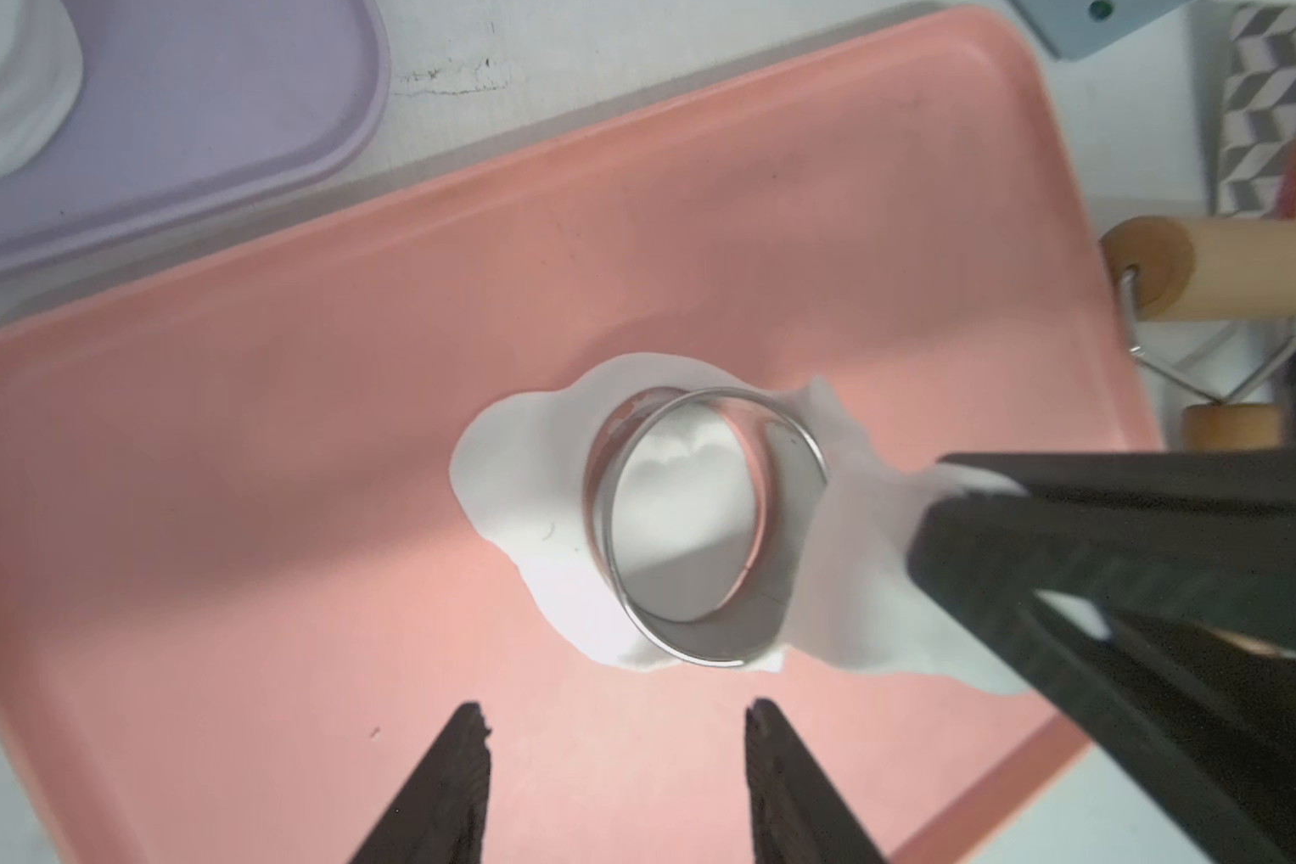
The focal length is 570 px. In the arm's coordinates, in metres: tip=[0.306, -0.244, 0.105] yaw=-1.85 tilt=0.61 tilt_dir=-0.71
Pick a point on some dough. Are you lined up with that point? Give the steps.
Dough: pixel (519, 500)
Where the gripper would land, going straight down: (497, 572)
Error right in the image ≈ 0.007 m
Error up in the image ≈ 0.021 m
Image right, in the arm's axes = (cos(yaw), sin(yaw)) = (cos(-1.85), sin(-1.85)) = (-0.276, -0.961)
Image up, in the arm's axes = (-sin(yaw), cos(yaw)) = (0.961, -0.276)
Move = error right × image right + error up × image up = 0.007 × (-0.276, -0.961) + 0.021 × (0.961, -0.276) = (0.018, -0.013) m
Target = tip + move = (0.306, -0.244) + (0.018, -0.013) = (0.324, -0.257) m
Distance to move = √(0.018² + (-0.013)²) = 0.022 m
Lined up (within 0.02 m)? 0.022 ≥ 0.02, so no
